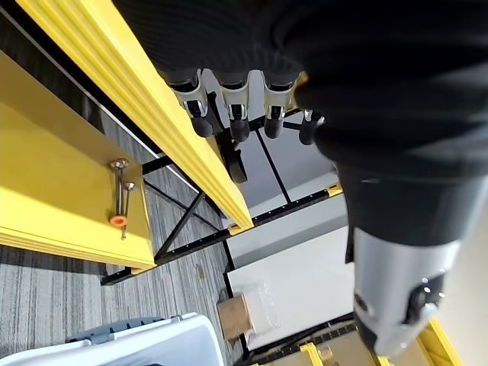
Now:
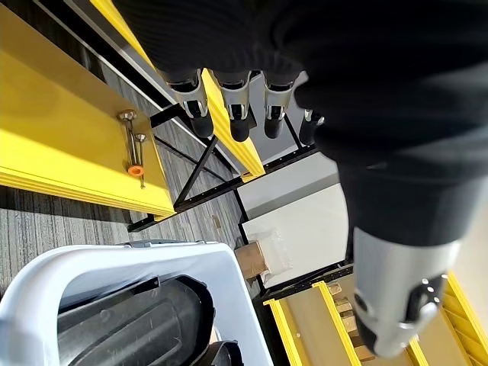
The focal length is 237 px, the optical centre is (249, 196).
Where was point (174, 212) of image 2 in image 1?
[155, 264]
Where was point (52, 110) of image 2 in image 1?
[39, 159]
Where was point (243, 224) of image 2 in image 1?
[229, 273]
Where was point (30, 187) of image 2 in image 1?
[1, 240]
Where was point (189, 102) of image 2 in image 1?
on the gripper
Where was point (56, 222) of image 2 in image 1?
[23, 274]
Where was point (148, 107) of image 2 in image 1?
[142, 154]
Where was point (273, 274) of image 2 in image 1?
[258, 333]
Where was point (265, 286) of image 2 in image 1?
[249, 348]
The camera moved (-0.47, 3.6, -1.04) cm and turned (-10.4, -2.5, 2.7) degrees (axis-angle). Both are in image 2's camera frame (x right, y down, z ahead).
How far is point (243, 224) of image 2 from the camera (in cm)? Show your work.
Same point in image 1: (229, 273)
Lens distortion: small
With the camera's turn undone = (229, 273) rotated by (10.4, 2.5, -2.7) degrees = (243, 228)
Parallax in y = 228 - 224 = 4 px, too small to triangulate
Depth ≈ 191.3 cm
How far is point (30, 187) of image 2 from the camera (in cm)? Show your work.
Same point in image 1: (1, 240)
Lens distortion: small
With the camera's turn undone = (1, 240) rotated by (10.4, 2.5, -2.7) degrees = (28, 206)
Parallax in y = 206 - 187 = 19 px
Pixels from centre = 206 - 196 = 10 px
Depth = (focal length · move down - pixels from centre · move ahead) / parallax = (237 · 3.6 - 10 · (-1.04)) / 19 = (853.2 - (-10.4)) / 19 = 863.6 / 19 = 45.5 cm
